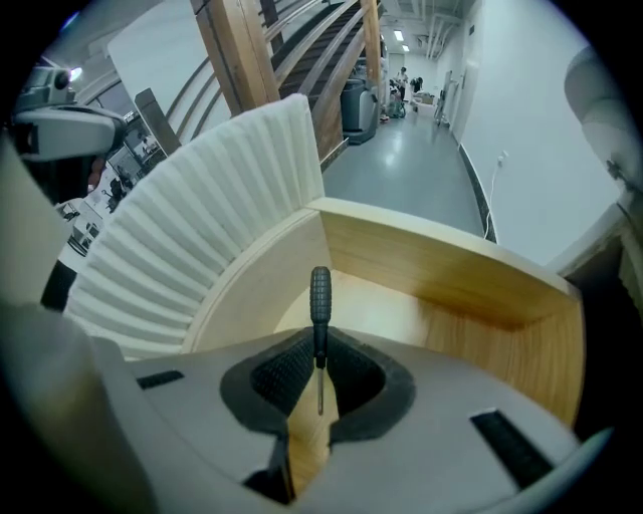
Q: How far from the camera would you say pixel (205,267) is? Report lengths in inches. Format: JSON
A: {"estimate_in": 3.3}
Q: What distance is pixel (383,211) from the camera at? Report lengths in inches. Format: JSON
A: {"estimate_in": 3.9}
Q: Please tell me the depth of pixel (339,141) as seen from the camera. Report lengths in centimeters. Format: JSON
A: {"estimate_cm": 128.7}
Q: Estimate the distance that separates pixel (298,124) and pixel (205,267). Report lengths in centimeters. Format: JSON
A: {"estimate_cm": 10.5}
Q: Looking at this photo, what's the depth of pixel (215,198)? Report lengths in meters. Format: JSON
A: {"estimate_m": 0.070}
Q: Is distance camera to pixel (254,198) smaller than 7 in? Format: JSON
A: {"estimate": true}
